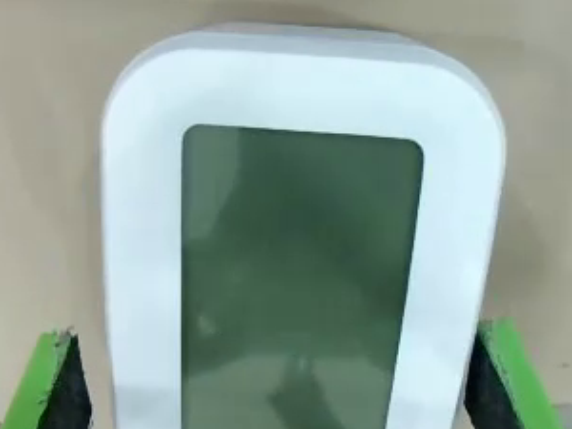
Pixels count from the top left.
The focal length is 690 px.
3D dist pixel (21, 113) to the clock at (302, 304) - 87 millimeters
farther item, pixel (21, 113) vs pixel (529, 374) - pixel (21, 113)
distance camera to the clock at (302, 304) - 122 millimeters
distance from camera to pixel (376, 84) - 108 millimeters
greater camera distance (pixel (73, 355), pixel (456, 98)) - pixel (73, 355)
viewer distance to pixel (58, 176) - 165 millimeters
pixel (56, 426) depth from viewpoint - 121 millimeters
